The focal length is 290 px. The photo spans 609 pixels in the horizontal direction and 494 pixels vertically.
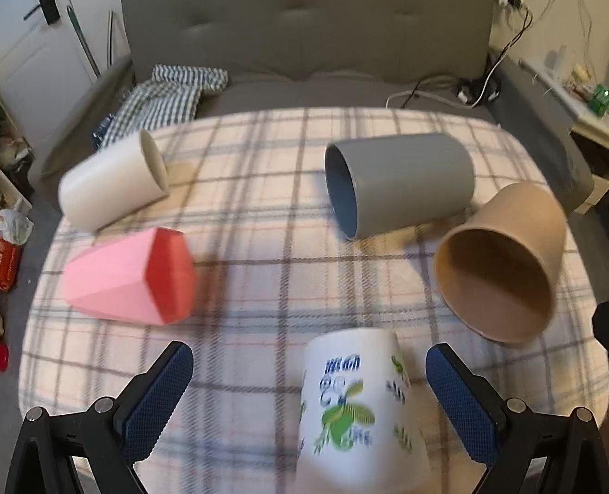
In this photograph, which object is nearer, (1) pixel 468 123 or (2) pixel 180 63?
(1) pixel 468 123

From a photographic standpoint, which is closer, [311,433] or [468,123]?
[311,433]

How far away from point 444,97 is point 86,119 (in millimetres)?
1047

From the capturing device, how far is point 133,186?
0.209 metres

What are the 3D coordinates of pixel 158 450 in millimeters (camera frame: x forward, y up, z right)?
(136, -134, -99)

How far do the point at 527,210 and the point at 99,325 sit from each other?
12.55 inches

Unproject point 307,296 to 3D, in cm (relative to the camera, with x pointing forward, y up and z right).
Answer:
(19.2, -3.4, 0.2)

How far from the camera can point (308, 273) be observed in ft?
0.661

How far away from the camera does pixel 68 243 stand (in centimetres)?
23.4

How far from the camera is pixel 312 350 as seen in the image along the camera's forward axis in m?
0.134

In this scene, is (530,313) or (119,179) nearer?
(530,313)

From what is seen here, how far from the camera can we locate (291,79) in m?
0.755

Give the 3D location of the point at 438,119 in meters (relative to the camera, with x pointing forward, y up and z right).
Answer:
(0.298, 0.159, 0.163)

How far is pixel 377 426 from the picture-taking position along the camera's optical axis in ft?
0.310

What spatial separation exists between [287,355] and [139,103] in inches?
31.38

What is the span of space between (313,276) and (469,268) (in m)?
0.119

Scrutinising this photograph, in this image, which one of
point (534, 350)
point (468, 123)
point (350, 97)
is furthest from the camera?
point (350, 97)

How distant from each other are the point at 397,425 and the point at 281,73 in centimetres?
89.0

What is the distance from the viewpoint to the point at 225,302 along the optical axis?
7.59 inches

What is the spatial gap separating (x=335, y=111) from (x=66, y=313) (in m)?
0.356

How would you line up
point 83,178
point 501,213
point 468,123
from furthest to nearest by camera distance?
point 468,123
point 83,178
point 501,213

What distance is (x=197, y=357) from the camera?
17.2 cm

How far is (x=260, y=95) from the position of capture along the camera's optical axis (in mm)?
703
